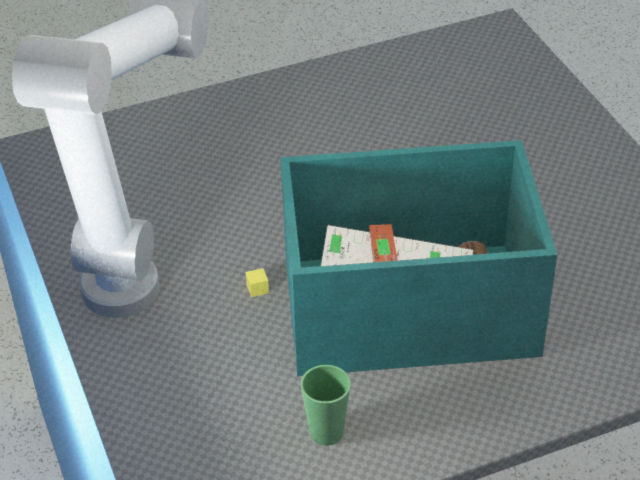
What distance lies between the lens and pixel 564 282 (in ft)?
7.106

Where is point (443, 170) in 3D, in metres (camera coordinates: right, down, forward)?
(0.195, -0.110, 2.099)

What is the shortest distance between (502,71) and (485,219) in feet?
1.668

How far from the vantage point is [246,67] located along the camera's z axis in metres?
3.884

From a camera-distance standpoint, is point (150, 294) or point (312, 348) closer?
point (312, 348)

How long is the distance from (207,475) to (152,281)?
37.5 cm

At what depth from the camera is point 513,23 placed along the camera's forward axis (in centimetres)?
270.4

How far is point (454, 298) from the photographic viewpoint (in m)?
1.942

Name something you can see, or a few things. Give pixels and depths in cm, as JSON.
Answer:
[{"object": "block", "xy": [257, 282], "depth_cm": 213.8}]

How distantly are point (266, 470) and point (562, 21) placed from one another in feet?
8.130

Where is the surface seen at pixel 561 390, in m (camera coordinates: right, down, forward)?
(0.364, 0.227, 2.001)

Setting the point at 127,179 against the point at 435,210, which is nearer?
the point at 435,210

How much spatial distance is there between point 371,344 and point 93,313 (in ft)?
1.525

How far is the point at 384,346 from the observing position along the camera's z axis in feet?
6.566

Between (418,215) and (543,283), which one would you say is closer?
(543,283)

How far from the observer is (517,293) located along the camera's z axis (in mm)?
1947

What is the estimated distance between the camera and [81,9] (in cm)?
412.0

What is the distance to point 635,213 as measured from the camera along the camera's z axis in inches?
89.89
